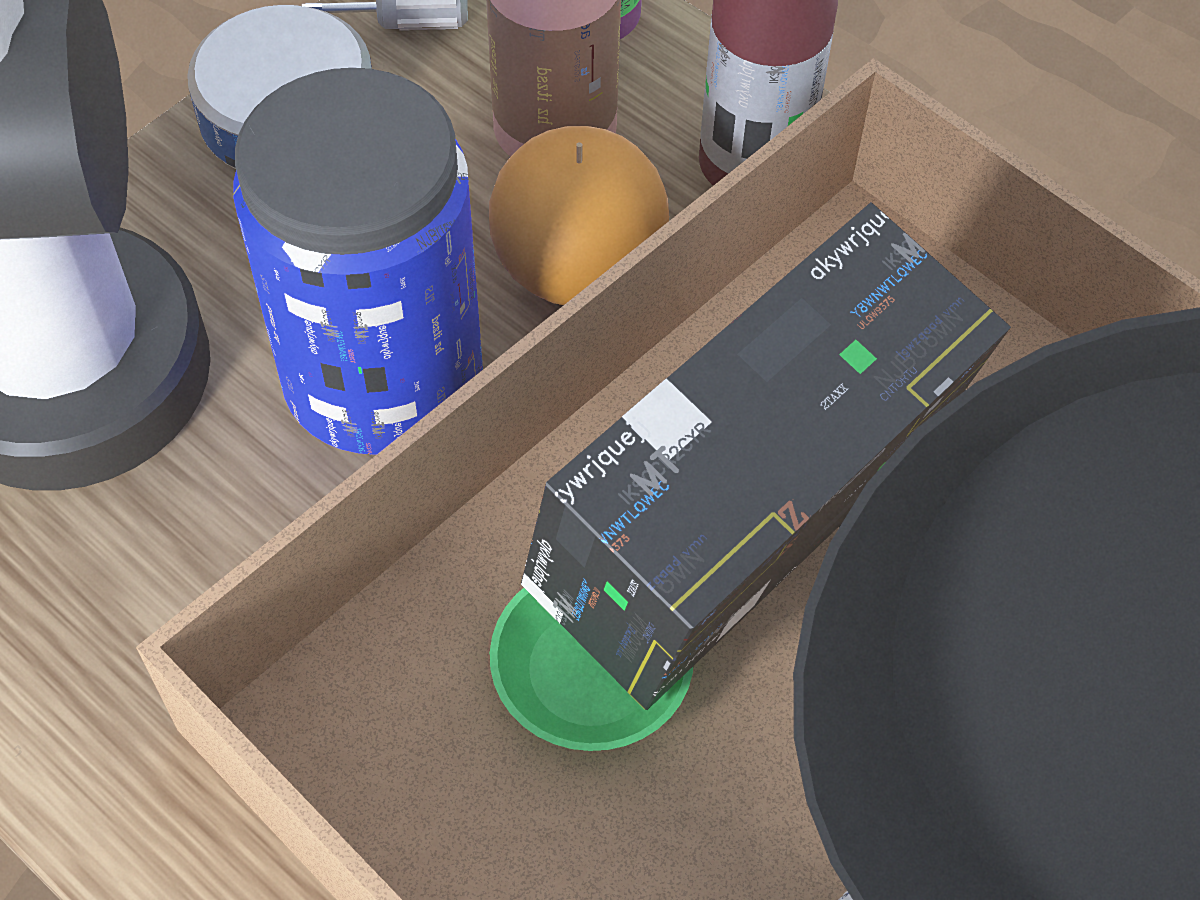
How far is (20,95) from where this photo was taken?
0.569 meters

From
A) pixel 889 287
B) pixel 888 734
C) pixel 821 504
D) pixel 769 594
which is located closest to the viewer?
pixel 888 734

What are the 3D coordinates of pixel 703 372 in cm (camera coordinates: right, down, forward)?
(3.6, -2.7, 60.2)

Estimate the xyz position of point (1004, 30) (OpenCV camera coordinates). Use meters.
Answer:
(0.492, -0.510, 2.109)

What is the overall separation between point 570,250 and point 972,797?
291 mm

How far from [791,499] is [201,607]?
211mm

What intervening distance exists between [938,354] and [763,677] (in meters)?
0.150

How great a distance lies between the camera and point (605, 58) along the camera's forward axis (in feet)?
2.528

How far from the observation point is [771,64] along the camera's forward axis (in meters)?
0.734

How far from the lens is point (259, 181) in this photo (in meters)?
0.619

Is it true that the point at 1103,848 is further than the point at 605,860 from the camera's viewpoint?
No

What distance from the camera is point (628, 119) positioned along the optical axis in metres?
0.836

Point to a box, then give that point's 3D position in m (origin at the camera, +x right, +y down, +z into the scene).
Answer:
[752,452], at (0.052, 0.001, 0.592)

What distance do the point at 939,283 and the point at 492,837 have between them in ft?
0.860

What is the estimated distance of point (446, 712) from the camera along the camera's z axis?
2.200 ft

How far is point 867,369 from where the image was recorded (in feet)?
2.004

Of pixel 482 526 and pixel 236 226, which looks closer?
pixel 482 526

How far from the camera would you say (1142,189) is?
198.0cm
